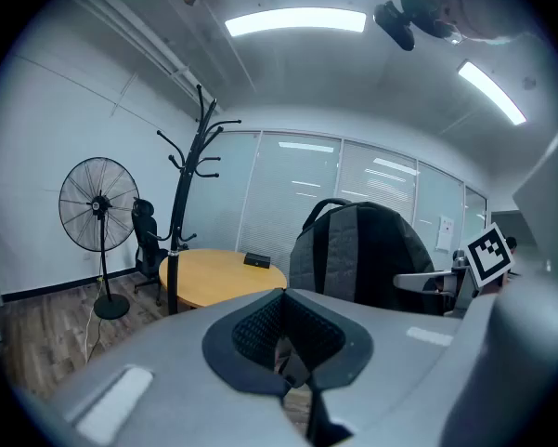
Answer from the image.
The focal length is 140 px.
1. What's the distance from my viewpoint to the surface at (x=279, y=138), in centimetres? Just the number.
172.7
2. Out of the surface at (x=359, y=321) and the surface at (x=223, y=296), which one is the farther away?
surface at (x=223, y=296)
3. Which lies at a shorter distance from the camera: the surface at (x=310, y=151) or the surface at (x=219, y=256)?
surface at (x=219, y=256)
